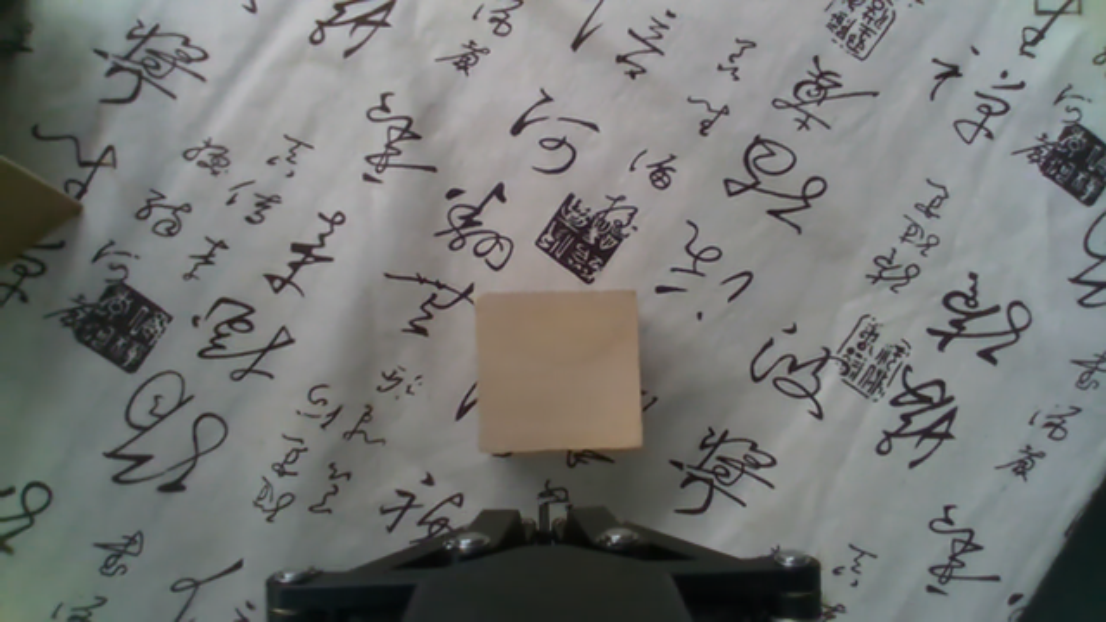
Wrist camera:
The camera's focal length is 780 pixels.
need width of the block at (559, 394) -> 5.9 centimetres
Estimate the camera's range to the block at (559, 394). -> 28.6 centimetres
